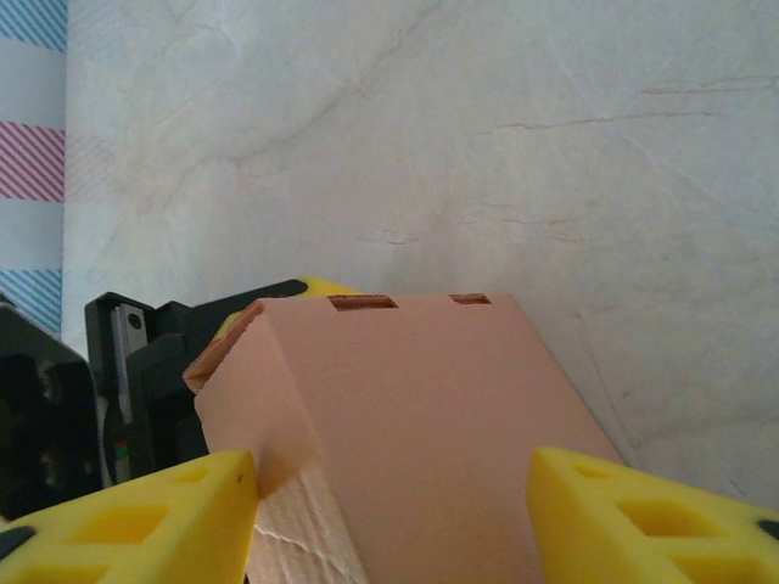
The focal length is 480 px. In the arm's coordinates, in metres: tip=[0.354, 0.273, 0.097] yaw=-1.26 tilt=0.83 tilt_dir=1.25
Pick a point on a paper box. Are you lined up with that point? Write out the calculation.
Paper box: pixel (391, 416)
Going straight down, the gripper lands at: (391, 473)
Error right in the picture: about -0.002 m
Error up in the picture: about 0.010 m
Picture right, in the arm's axes = (cos(yaw), sin(yaw)) = (cos(-1.26), sin(-1.26)) = (0.306, -0.952)
Picture up, in the arm's axes = (-sin(yaw), cos(yaw)) = (0.952, 0.306)
Move = error right * picture right + error up * picture up = -0.002 * (0.306, -0.952) + 0.010 * (0.952, 0.306) = (0.009, 0.005) m
Goal = tip + move = (0.354, 0.273) + (0.009, 0.005) = (0.363, 0.278) m
Distance to move = sqrt(0.009^2 + 0.005^2) = 0.010 m
Lined up (within 0.02 m)? 0.010 < 0.02, so yes
